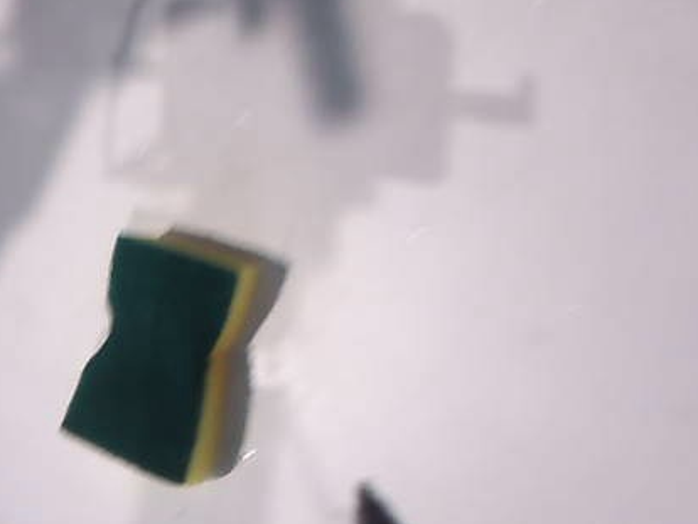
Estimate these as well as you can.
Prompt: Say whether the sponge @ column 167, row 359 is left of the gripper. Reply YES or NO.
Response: YES.

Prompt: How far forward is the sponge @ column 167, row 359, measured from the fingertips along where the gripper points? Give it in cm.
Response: The fingertips would come level with the sponge @ column 167, row 359 after a forward move of 19.6 centimetres.

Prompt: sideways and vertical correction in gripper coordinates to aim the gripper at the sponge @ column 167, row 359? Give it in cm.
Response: The alignment correction needed for the sponge @ column 167, row 359 in the gripper's own frame is 2.8 centimetres to the left and 16.5 centimetres down.

